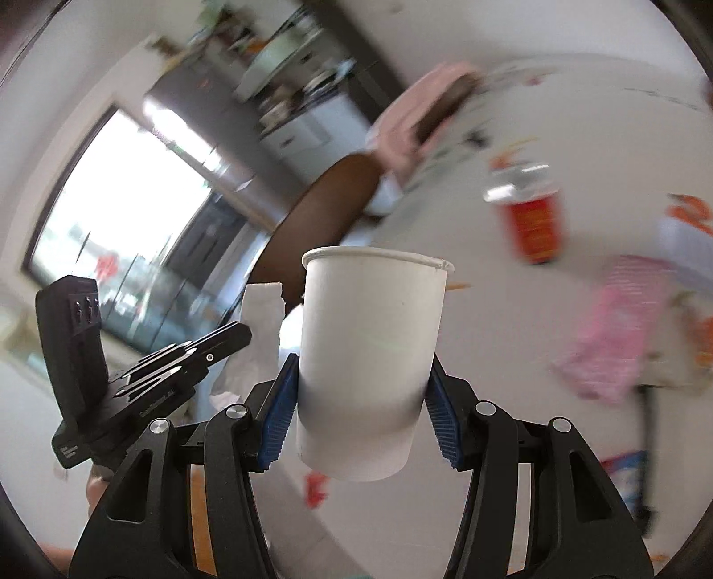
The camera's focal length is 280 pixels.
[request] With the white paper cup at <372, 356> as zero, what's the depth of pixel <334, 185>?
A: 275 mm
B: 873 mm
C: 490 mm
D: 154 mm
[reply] C
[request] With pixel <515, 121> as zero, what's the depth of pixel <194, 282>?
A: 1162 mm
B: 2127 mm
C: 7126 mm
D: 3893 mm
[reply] B
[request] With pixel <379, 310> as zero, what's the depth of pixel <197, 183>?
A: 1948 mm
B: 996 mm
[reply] A
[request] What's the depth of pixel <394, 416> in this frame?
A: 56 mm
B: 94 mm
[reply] B
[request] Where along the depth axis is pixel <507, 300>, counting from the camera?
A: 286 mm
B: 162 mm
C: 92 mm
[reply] A
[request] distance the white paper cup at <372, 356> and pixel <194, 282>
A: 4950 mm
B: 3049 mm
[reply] B
